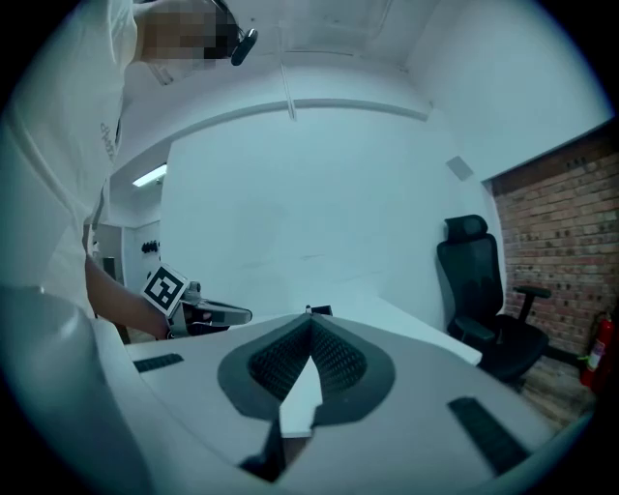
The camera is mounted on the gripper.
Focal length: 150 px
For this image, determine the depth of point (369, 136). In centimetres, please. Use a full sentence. In camera coordinates, point (369, 136) has a depth of 84.0 centimetres.
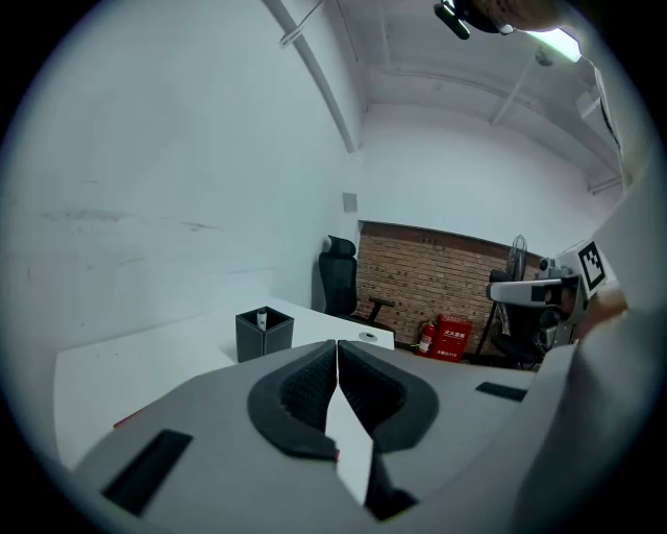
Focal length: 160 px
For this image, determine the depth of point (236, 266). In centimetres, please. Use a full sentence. In camera coordinates, point (236, 266) has a depth of 54.0 centimetres.
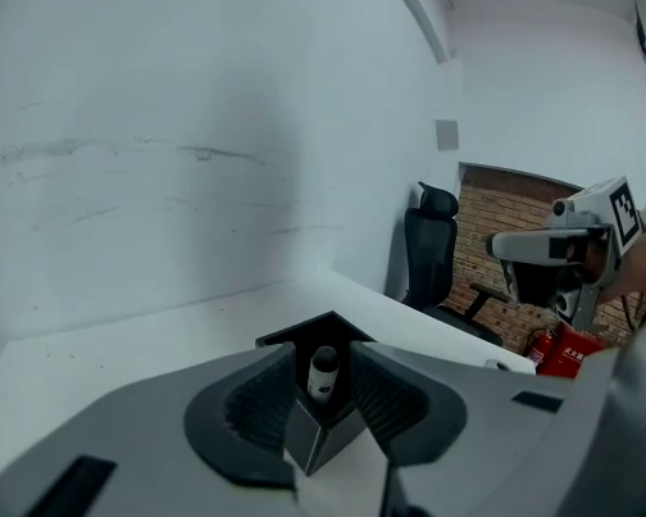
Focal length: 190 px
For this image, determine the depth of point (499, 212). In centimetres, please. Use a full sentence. In camera coordinates, point (499, 212) has a depth of 109.6 centimetres.
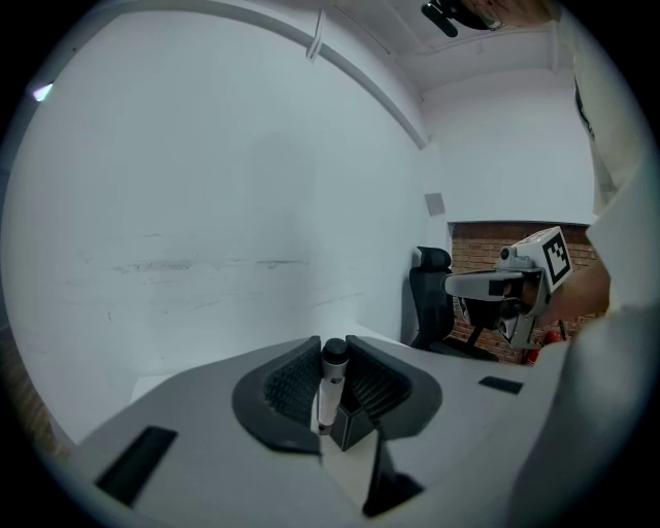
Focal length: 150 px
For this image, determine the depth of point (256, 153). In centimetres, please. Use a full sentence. In camera coordinates, point (256, 153) has a depth of 36.1 centimetres.
